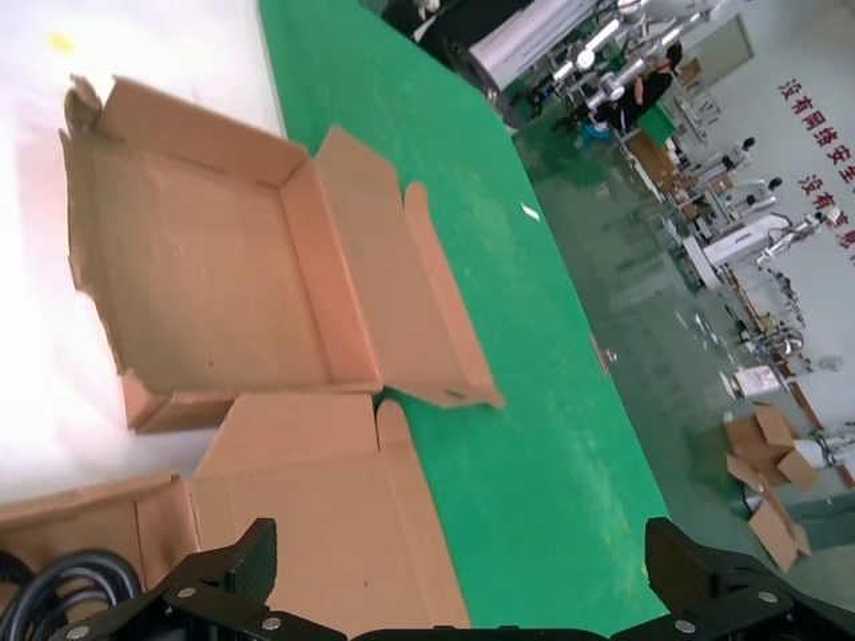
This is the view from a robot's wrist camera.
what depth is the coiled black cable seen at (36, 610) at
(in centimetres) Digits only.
21.8

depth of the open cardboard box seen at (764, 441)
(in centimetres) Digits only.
306.9

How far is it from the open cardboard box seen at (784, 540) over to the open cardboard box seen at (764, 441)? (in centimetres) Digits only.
55.7

